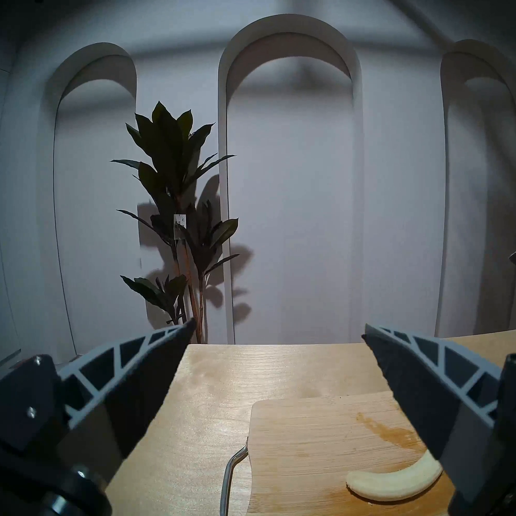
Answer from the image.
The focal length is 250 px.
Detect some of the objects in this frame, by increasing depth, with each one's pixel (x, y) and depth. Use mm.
- peeled banana: [409, 481]; 181 mm
- wooden cutting board: [302, 452]; 248 mm
- green potted plant: [195, 240]; 1318 mm

